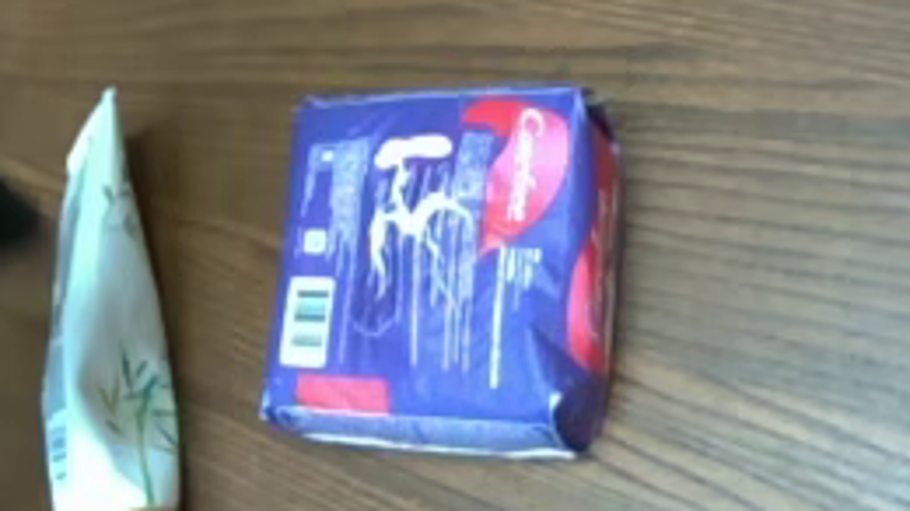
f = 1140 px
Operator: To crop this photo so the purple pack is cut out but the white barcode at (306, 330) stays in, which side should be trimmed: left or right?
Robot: right
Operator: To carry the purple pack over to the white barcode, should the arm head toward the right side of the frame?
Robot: no
